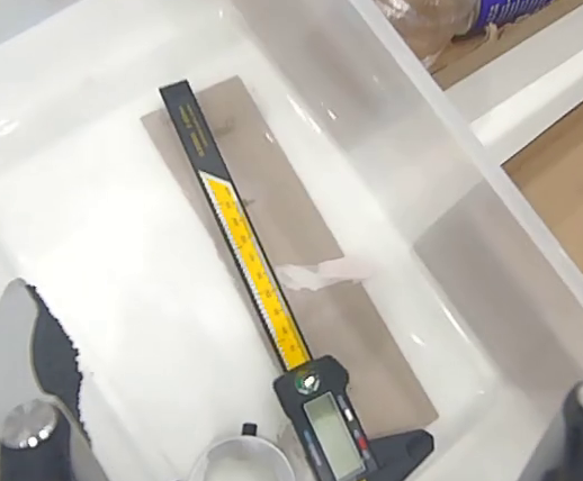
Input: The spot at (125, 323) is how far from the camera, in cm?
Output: roughly 26.6 cm
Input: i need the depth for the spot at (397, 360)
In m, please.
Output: roughly 0.278 m
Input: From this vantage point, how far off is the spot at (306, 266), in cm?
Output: roughly 28.3 cm
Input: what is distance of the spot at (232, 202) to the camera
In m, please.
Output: roughly 0.279 m
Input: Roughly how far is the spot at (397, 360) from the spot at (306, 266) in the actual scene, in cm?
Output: roughly 6.8 cm
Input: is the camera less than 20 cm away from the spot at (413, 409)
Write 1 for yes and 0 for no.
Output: 0
